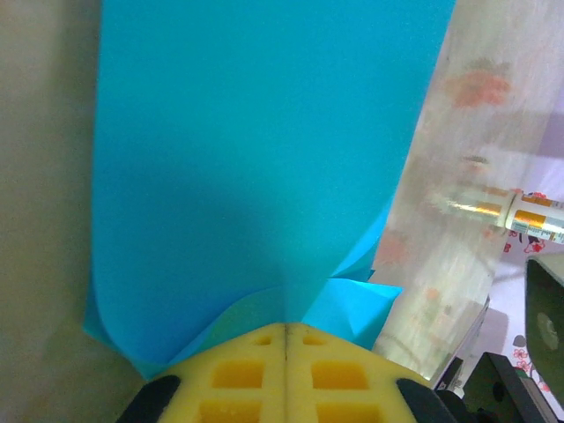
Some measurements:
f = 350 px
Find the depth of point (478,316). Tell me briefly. From the lens, point (478,316) is about 0.550 m away.
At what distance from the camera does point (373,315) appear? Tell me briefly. From the viewpoint of this photo, point (373,315) is 0.123 m away.
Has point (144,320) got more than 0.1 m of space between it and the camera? no
